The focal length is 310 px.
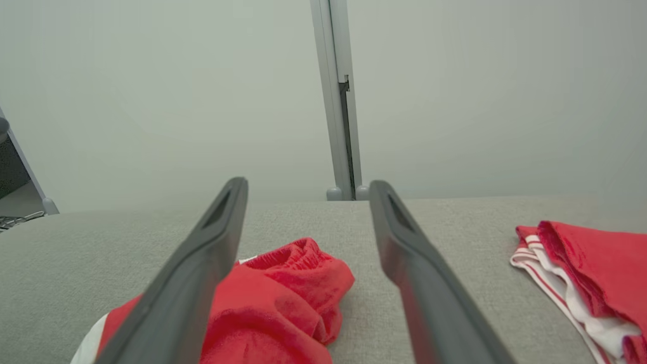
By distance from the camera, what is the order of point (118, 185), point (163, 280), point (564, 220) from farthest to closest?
point (118, 185) > point (564, 220) > point (163, 280)

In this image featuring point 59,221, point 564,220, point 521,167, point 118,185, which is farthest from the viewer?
point 118,185

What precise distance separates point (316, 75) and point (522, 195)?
51.5 cm

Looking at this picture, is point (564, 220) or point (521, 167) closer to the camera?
point (564, 220)

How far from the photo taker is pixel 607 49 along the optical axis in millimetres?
538

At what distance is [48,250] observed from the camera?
43.4 cm

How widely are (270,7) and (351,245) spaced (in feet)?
1.70

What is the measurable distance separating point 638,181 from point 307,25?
2.428 ft

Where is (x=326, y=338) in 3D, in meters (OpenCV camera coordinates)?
(0.002, 0.109, 0.221)

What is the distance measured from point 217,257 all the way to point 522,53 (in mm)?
678

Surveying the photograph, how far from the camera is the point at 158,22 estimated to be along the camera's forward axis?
2.171 ft

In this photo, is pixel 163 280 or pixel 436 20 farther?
pixel 436 20

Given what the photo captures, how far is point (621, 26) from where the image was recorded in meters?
0.52

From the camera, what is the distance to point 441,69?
60.6cm

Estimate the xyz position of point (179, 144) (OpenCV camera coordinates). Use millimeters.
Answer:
(-377, -98, 792)

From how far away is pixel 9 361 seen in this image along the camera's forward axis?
258 mm

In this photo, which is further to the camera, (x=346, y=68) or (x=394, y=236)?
(x=346, y=68)

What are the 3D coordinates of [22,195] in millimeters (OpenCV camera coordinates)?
(-1775, 79, 1716)

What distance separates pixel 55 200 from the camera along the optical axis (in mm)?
981

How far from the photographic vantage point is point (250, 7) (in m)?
0.62

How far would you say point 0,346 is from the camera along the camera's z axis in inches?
10.73

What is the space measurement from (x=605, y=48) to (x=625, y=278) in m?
0.51

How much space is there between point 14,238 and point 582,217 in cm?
84.2
